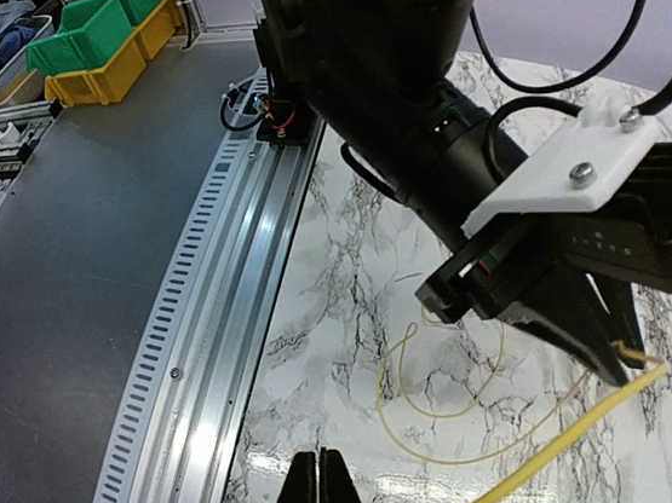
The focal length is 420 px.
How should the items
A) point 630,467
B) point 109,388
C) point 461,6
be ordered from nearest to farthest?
point 461,6 < point 630,467 < point 109,388

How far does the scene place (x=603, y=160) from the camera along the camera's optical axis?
8.8 centimetres

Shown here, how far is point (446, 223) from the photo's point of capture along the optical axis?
17.0 centimetres

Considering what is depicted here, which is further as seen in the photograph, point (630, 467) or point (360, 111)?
point (630, 467)

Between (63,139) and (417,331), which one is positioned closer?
(417,331)

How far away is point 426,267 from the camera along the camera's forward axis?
40.6 cm

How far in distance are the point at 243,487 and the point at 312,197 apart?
0.30 meters

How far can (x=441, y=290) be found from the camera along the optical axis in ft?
0.48

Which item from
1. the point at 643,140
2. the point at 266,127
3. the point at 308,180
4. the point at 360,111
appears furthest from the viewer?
the point at 266,127

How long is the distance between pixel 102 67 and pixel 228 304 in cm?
44.7

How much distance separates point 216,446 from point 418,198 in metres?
0.29

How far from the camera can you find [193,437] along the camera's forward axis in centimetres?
33.6

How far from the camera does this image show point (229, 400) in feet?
1.16

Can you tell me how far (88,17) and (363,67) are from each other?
68.4 cm

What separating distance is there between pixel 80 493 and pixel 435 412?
1.142 feet

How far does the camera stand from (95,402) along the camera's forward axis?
35.5cm

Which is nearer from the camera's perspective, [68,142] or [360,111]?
[360,111]

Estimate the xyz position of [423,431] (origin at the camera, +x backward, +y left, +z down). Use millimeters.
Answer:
(-327, -75, 151)

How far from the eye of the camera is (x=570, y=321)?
0.472 feet

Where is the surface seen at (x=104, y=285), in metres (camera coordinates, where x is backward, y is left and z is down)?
(-0.424, 0.262, 0.039)

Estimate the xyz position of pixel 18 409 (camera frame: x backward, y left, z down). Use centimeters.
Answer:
(-35.1, 35.4, 17.8)

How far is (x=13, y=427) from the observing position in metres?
0.34

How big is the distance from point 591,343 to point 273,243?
1.111 ft
